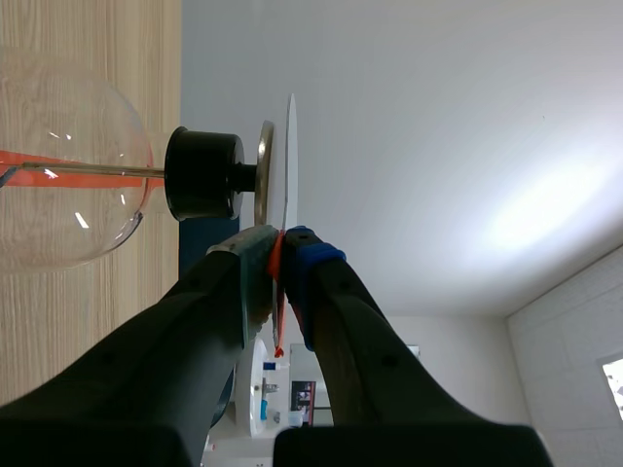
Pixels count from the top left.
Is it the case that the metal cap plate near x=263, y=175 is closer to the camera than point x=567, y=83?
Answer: Yes
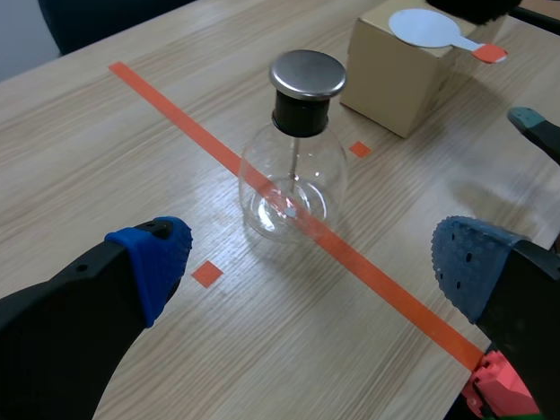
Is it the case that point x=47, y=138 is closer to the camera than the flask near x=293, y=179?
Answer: No
